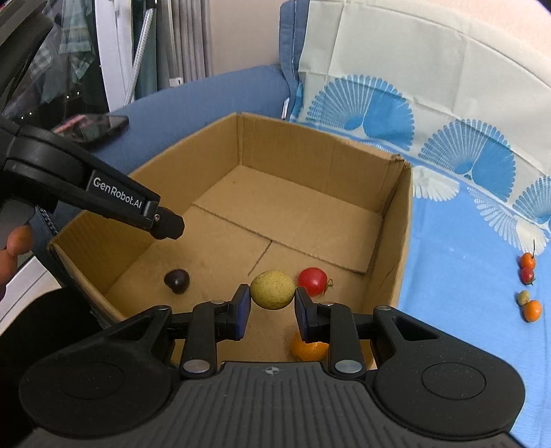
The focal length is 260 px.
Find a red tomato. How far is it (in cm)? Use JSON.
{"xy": [312, 282], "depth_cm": 26.2}
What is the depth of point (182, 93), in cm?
39.8
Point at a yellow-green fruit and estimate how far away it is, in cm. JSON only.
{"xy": [272, 289], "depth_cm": 13.4}
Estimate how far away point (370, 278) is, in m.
0.285
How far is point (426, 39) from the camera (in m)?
0.377
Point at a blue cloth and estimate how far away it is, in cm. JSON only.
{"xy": [455, 275], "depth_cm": 32.0}
